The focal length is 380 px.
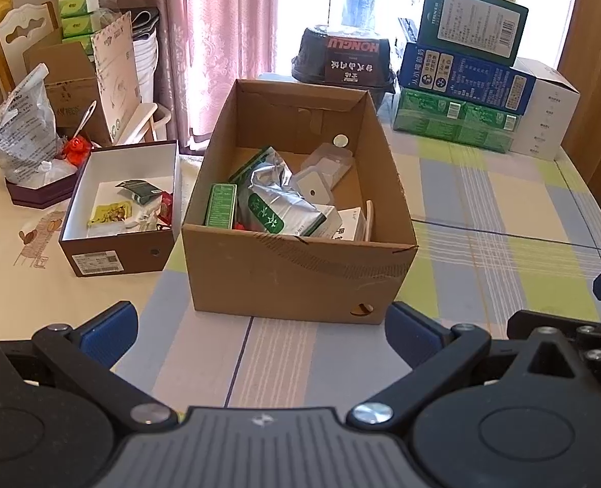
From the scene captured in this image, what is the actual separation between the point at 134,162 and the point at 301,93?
57.2 cm

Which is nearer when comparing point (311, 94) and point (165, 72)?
point (311, 94)

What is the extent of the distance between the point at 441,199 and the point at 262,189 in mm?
320

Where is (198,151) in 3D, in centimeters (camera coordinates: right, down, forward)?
(-52.5, -47.9, 187.9)

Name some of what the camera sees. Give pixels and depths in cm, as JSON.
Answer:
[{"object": "brown cardboard box", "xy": [295, 275], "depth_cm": 34.8}, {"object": "green packet", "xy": [220, 204], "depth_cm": 42.6}, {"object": "silver foil bag", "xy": [275, 204], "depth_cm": 40.3}, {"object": "smaller open box", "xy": [117, 239], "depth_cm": 67.0}, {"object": "black container", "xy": [344, 56], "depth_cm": 62.0}]

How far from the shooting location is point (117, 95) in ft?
3.678

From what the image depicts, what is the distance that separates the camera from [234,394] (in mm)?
342

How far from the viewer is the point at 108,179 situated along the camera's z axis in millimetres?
916

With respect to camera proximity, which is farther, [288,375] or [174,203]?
[174,203]

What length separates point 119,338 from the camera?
0.113 metres

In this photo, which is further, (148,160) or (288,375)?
(148,160)

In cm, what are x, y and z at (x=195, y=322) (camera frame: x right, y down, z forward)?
(-11.1, 8.6, 39.1)

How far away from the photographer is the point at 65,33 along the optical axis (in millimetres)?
1048

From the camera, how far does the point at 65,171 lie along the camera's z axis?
87.2cm

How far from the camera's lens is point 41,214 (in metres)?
0.829

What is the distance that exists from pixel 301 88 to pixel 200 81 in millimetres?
1338

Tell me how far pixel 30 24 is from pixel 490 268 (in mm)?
1568

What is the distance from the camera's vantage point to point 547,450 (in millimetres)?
47
